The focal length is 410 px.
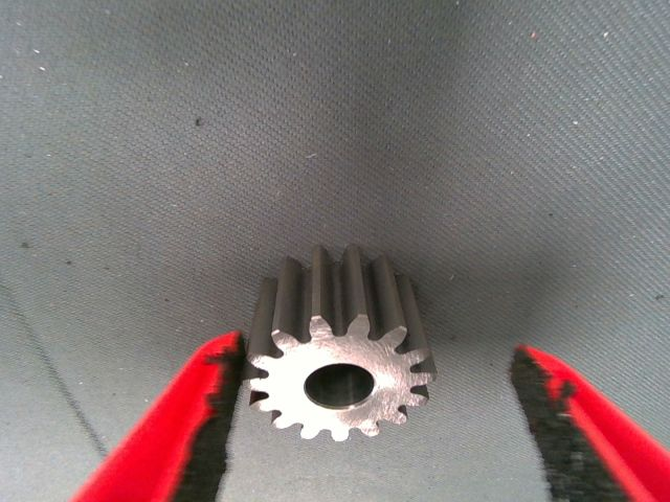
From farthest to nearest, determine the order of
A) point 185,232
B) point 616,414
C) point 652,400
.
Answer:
point 652,400 > point 185,232 > point 616,414

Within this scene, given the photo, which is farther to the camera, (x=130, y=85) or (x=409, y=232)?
(x=409, y=232)

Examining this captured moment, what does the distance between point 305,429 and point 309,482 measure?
80 mm

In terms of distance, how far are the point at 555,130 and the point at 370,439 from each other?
0.112 meters

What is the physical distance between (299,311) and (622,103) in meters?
0.075

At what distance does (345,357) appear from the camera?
8.0 cm

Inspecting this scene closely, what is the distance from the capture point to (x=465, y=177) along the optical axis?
0.085m

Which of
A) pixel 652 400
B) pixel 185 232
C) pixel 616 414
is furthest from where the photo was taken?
pixel 652 400

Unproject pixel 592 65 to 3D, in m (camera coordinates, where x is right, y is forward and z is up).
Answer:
(0.046, 0.074, 0.035)

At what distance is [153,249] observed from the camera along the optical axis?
92 mm

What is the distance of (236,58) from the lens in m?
0.071

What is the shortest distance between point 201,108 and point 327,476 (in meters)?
0.137

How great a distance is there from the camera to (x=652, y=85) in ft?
0.250

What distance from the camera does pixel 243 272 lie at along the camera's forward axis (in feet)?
0.318

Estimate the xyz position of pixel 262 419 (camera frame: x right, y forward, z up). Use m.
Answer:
(-0.026, 0.131, -0.053)

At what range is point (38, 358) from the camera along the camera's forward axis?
11.1 cm

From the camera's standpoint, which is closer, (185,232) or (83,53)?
(83,53)

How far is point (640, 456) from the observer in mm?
61

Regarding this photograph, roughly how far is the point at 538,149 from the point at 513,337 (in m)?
0.055

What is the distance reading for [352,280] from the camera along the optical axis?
3.33 inches

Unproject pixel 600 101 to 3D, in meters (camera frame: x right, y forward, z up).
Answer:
(0.050, 0.078, 0.030)

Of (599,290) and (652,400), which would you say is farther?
(652,400)
